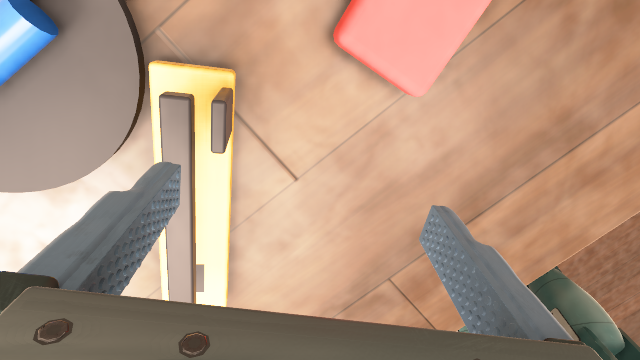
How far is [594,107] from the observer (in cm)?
28.6

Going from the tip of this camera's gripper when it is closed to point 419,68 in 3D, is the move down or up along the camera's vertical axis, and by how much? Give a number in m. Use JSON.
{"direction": "up", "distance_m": 0.085}

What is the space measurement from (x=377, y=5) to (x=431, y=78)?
6.0 centimetres

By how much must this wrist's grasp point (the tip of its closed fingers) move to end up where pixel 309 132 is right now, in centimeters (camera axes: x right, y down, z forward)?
(-0.3, -4.7, 10.5)

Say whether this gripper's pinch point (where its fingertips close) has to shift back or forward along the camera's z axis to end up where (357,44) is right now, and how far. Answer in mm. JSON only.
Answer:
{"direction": "forward", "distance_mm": 61}

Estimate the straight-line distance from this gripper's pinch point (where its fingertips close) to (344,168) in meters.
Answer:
0.126

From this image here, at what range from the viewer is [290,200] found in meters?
0.278

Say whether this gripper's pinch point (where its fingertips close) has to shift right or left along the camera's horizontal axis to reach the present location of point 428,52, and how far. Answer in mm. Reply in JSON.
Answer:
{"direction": "right", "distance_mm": 76}

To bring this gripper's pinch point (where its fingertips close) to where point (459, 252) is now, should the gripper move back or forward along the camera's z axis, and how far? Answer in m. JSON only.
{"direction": "back", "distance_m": 0.026}

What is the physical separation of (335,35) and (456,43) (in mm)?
80

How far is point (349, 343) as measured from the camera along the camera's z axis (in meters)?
0.060

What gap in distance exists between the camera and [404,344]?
0.205 feet

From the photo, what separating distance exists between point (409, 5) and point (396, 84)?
4.8 centimetres

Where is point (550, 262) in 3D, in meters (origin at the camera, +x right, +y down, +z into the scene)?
(0.240, 0.086, 0.353)

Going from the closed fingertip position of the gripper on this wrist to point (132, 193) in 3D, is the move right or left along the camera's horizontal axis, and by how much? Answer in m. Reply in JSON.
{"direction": "left", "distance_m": 0.057}

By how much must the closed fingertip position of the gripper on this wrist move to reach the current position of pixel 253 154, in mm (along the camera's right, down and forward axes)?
(-46, -30, 105)

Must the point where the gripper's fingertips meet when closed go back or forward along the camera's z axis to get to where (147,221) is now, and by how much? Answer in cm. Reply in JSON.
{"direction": "back", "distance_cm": 4.0}

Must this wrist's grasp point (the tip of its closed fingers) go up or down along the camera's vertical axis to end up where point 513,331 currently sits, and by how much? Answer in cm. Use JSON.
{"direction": "down", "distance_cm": 3.1}

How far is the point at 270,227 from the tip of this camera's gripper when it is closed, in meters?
0.141

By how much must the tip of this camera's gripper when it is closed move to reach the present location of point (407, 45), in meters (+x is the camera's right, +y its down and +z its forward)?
(0.061, -0.097, 0.065)
